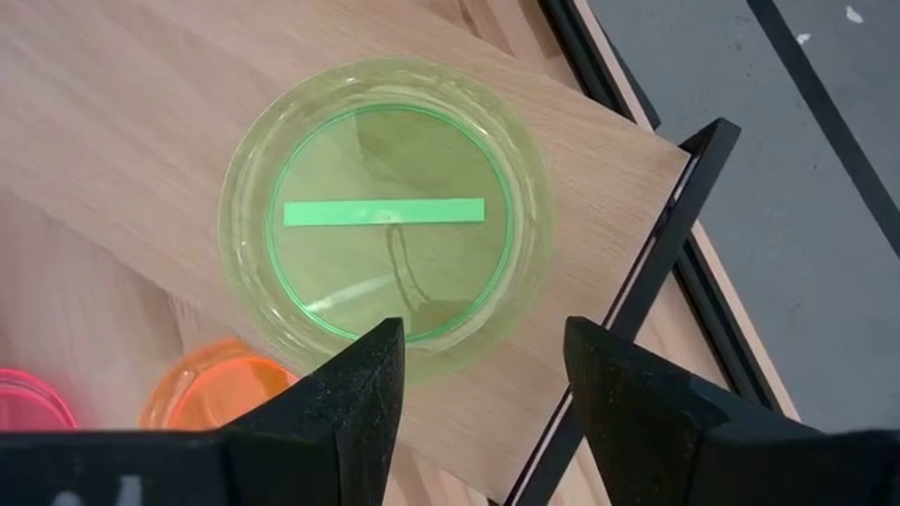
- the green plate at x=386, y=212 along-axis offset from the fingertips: 13 cm
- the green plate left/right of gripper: Left
